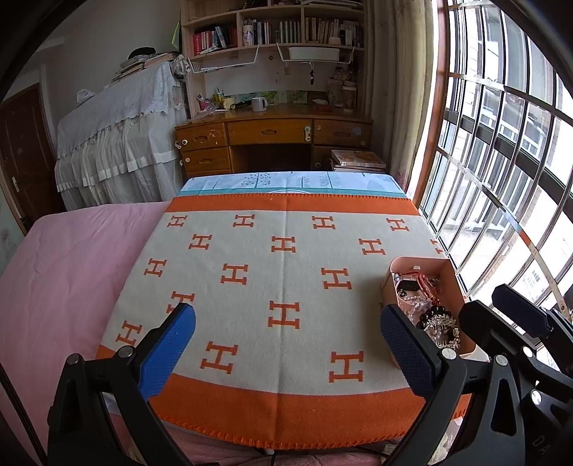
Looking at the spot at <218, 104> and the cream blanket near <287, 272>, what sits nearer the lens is the cream blanket near <287, 272>.
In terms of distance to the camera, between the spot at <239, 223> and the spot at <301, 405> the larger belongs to the spot at <239, 223>.
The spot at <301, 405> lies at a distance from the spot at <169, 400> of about 17.7cm.
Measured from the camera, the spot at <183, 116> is 126.6cm away.
